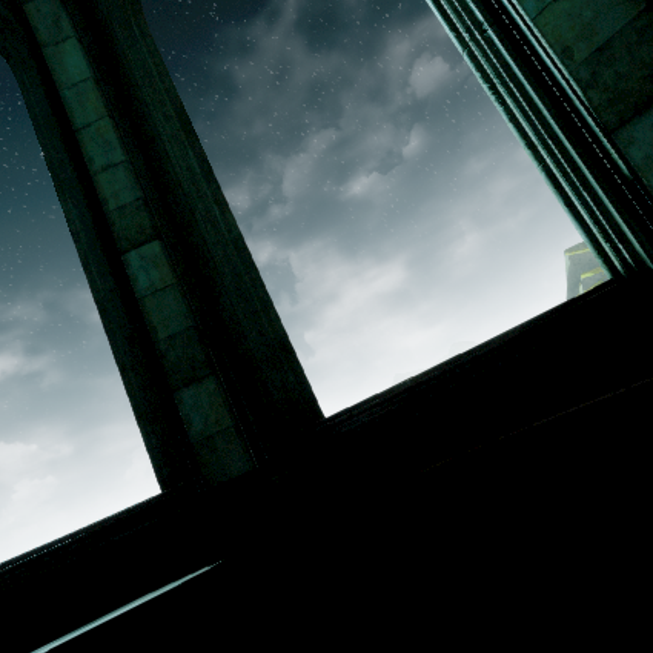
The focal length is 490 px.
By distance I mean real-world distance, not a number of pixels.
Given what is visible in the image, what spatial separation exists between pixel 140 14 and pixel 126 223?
96.0 inches

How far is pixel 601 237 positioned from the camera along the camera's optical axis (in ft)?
10.1

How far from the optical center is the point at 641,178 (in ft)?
8.49

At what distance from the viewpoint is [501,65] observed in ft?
10.8

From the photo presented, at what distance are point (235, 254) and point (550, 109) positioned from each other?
8.06 ft

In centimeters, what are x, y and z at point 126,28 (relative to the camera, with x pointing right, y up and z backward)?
(-196, 289, -464)

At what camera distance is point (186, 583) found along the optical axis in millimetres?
2542

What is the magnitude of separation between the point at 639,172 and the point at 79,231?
406 cm

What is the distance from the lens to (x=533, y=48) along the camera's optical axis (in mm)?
2936

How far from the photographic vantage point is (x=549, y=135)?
10.4ft

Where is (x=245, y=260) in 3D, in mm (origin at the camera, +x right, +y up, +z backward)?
(-712, 560, -4112)

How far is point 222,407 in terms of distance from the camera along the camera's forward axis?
3497 millimetres

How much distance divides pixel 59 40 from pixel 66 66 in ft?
0.89

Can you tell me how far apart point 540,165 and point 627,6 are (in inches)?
37.0

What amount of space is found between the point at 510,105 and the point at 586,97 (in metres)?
0.74

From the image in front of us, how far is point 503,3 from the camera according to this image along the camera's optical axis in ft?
9.87

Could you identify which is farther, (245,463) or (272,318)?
(272,318)

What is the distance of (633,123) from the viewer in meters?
2.55

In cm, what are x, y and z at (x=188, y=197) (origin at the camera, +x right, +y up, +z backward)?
(-121, 111, -416)
